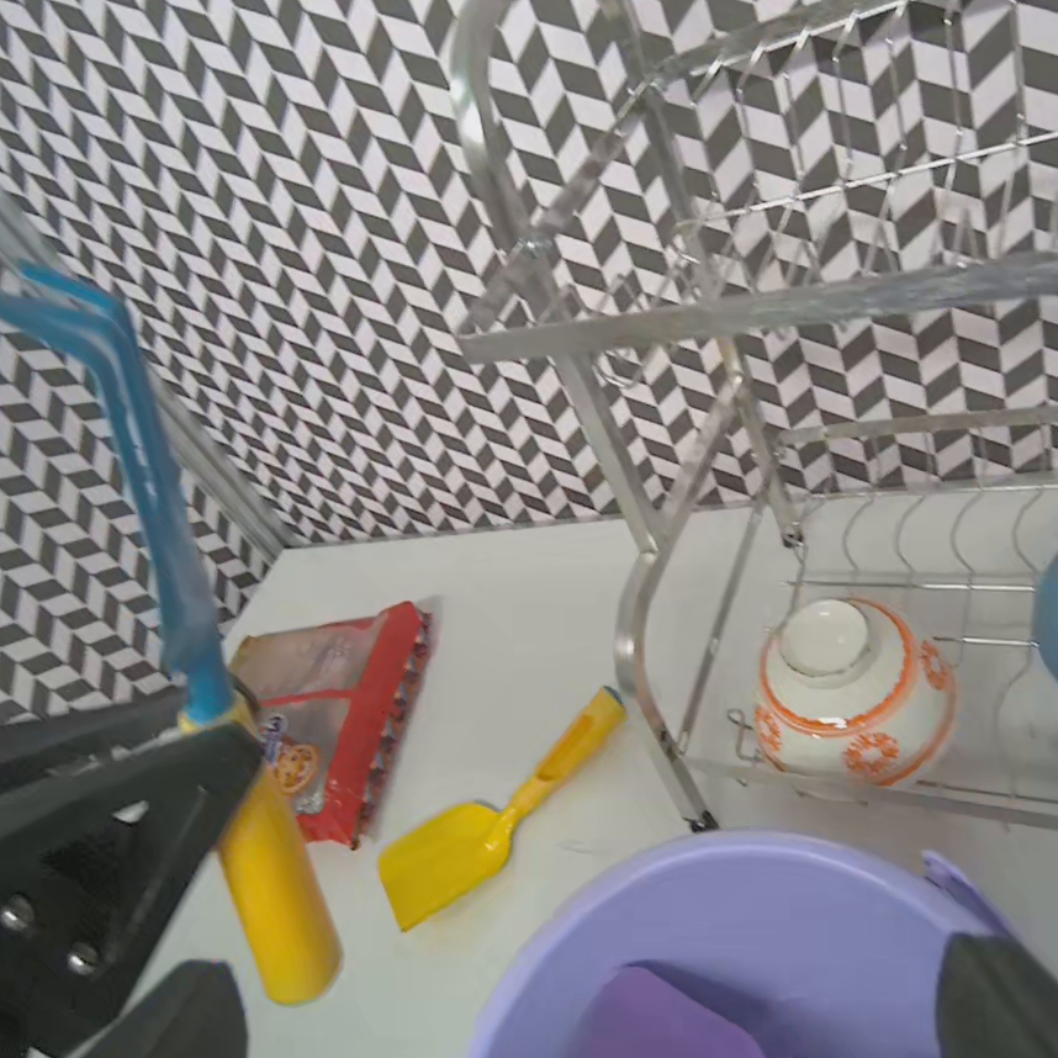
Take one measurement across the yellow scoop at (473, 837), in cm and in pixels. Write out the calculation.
Physical size ≈ 18.0 cm
Edges: (389, 900), (611, 736)
Size in pixels = √((611 − 389)² + (900 − 736)²) = 276 px
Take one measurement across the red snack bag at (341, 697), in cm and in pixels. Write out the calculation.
Physical size ≈ 18.0 cm
Edges: (325, 624), (370, 825)
Size in pixels = √((370 − 325)² + (825 − 624)²) = 206 px
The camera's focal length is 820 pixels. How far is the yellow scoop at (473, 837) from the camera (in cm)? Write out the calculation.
Distance = focal length × physical size / size in pixels = 820 × 18.0 / 276 = 53.5 cm
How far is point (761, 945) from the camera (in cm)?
32.8
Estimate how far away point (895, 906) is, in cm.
27.5
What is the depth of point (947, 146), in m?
0.470
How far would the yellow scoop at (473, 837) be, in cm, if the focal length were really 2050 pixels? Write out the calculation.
Distance = focal length × physical size / size in pixels = 2050 × 18.0 / 276 = 133.7 cm
